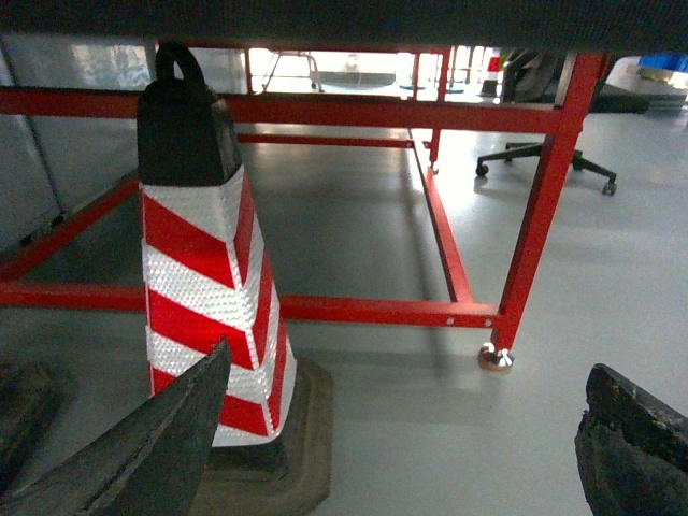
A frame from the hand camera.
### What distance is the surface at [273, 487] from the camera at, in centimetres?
I'd estimate 68.1 centimetres.

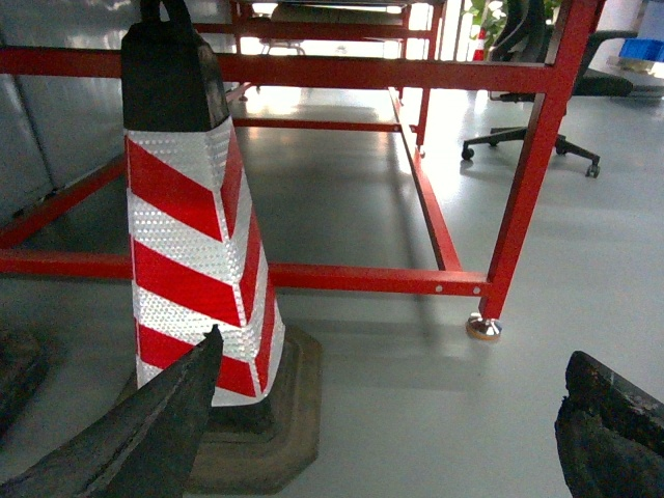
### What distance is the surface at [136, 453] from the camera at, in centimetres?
I'd estimate 6.8 centimetres.

